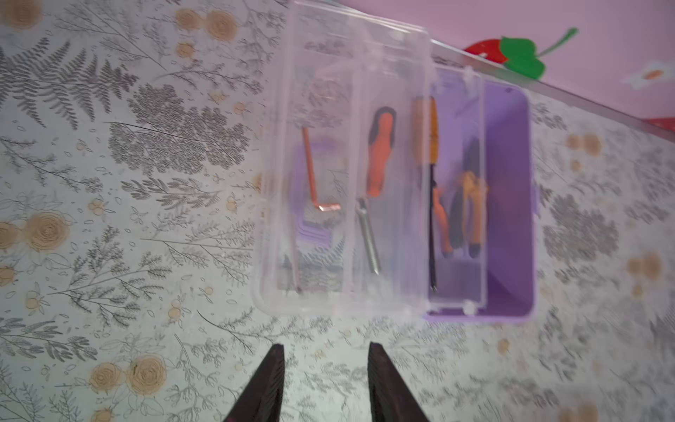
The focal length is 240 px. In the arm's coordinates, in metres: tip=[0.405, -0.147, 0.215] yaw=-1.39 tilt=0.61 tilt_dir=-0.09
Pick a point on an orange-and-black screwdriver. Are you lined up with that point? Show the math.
Orange-and-black screwdriver: pixel (380, 153)
Spot straight below the gripper: (295, 285)
Gap right in the image ≈ 0.077 m
Gap up in the image ≈ 0.129 m
Image right, in the arm's axes = (cos(yaw), sin(yaw)) = (cos(-1.39), sin(-1.39)) = (0.180, -0.984)
Image up, in the arm's axes = (-sin(yaw), cos(yaw)) = (0.984, 0.180)
Move = gap right × image right + gap up × image up = 0.077 × (0.180, -0.984) + 0.129 × (0.984, 0.180) = (0.141, -0.053) m
Target = tip + move = (0.405, -0.147) + (0.141, -0.053) = (0.546, -0.200) m
Distance to move = √(0.141² + (-0.053)²) = 0.151 m
Lined up (within 0.02 m)? 0.151 ≥ 0.02, so no
